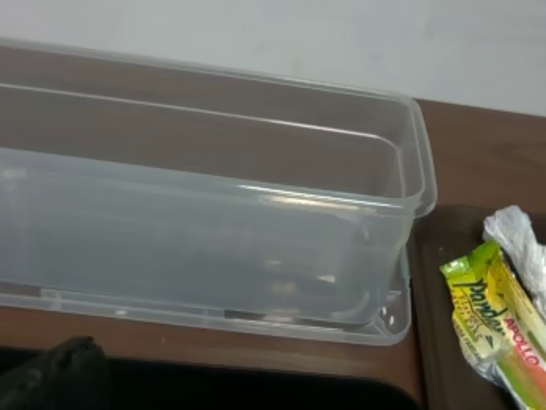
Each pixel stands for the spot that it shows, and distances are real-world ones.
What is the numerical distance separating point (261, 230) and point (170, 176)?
0.052 meters

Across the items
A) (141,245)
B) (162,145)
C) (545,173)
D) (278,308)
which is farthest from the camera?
(545,173)

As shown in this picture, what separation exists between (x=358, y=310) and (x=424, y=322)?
0.044m

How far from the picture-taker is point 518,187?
446 millimetres

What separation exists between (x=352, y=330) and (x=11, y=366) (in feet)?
0.568

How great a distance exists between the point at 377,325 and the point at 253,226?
106 millimetres

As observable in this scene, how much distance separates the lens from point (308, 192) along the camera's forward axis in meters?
0.248

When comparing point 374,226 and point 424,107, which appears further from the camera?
point 424,107

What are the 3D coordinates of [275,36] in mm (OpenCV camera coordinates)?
(4, -192, 581)

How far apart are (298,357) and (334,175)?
0.458 feet

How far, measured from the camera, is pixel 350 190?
37.9cm

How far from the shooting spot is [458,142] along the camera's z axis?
1.673 ft

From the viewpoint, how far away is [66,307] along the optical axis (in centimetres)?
31.5

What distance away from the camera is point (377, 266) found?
27.2cm

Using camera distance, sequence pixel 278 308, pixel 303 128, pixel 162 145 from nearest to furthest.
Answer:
pixel 278 308 < pixel 303 128 < pixel 162 145

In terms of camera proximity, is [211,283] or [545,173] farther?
[545,173]

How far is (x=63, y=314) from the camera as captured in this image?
312 mm

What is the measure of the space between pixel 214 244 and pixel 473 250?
19.9 cm

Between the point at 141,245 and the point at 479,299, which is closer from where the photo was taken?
the point at 141,245

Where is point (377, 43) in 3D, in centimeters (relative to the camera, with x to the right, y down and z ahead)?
(11.9, -18.4, 56.3)

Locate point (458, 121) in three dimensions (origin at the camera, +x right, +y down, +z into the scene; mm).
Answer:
(210, -94, 550)

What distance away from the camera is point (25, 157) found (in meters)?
0.252

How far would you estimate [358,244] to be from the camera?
262 mm
